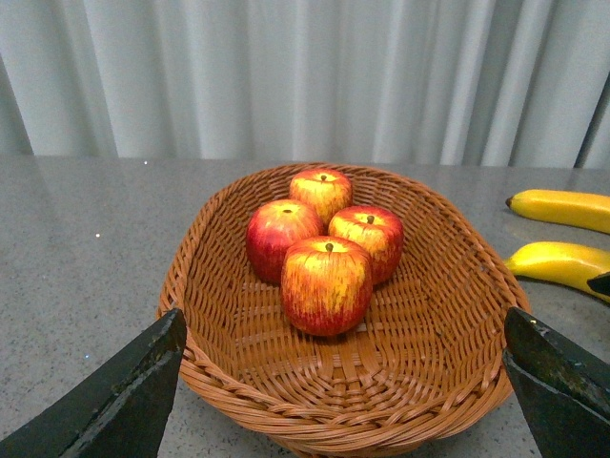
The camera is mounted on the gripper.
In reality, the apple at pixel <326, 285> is 6.5 centimetres wide.
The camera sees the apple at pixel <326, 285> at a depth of 25.2 centimetres.
